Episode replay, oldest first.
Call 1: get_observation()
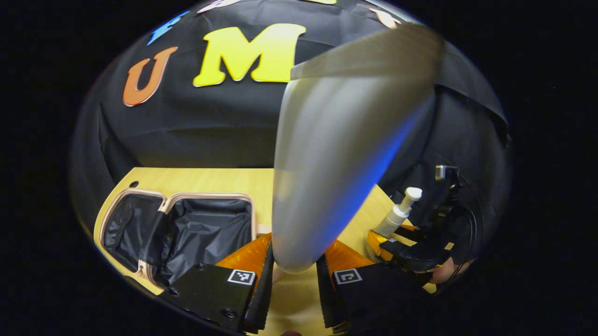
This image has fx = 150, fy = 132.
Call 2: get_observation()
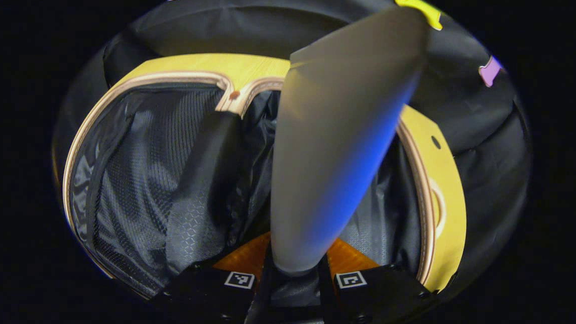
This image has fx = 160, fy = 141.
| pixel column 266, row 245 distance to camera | 4 inches |
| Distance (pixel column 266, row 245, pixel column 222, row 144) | 4 inches |
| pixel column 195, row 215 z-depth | 3 inches |
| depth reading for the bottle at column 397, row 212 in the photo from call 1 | 9 inches |
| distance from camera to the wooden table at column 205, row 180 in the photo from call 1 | 17 inches |
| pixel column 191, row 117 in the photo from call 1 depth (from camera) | 14 inches |
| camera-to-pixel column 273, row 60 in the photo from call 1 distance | 13 inches |
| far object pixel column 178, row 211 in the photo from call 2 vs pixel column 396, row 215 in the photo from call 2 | Pixel column 396, row 215 in the photo from call 2 |
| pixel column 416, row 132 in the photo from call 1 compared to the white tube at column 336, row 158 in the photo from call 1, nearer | The white tube at column 336, row 158 in the photo from call 1 |
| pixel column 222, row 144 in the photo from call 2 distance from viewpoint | 4 inches |
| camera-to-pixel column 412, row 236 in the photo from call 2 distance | 5 inches |
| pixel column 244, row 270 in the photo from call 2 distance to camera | 3 inches |
